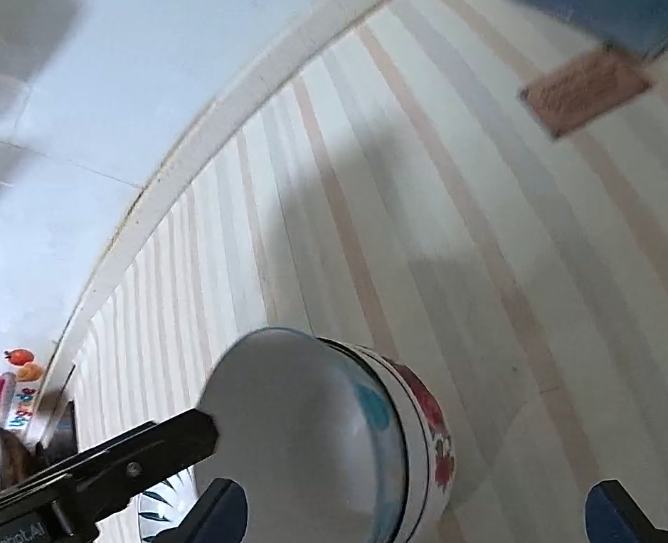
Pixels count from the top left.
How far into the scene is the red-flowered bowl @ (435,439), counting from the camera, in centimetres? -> Close to 17cm.
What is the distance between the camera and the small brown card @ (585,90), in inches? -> Close to 8in.
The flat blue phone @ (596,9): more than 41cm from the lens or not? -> no
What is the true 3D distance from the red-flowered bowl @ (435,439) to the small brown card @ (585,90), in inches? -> That's roughly 9in.
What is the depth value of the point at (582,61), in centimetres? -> Roughly 22cm from the viewpoint.
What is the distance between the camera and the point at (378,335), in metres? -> Maybe 0.26m.
